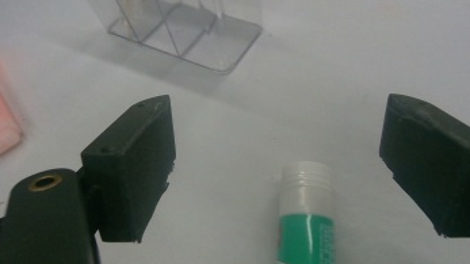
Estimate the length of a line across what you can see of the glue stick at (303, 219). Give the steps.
True span ≈ 2.3 cm
Opposite edges: (279, 219), (332, 219)
Span in pixels = 332 - 279 = 53 px
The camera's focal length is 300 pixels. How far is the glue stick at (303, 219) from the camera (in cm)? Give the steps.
Depth = focal length * true span / span in pixels = 300 * 2.3 / 53 = 13.0 cm
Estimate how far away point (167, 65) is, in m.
0.223
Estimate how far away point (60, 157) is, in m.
0.185
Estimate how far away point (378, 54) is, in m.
0.213
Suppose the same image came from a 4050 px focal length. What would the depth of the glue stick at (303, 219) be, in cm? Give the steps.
Depth = focal length * true span / span in pixels = 4050 * 2.3 / 53 = 175.8 cm
